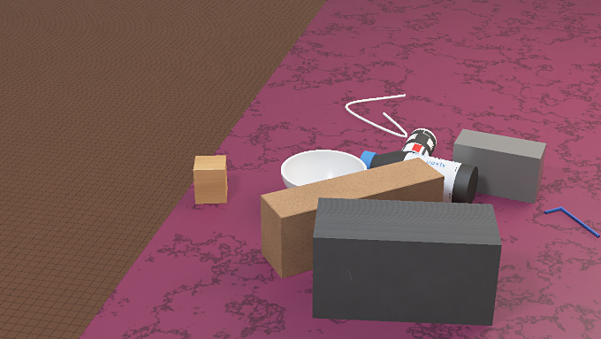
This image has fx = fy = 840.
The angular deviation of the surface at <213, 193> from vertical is 0 deg.
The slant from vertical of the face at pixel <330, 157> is 14 deg.
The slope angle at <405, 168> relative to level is 0 deg.
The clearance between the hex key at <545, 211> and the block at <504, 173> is 2.0 cm.
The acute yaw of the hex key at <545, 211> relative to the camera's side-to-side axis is 68 deg.
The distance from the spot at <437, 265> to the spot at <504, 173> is 24.1 cm.
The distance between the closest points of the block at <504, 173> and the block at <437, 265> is 16.0 cm.
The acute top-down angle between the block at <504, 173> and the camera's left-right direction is 24 deg.
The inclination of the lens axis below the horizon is 28 deg.
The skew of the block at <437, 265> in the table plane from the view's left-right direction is 5 deg.
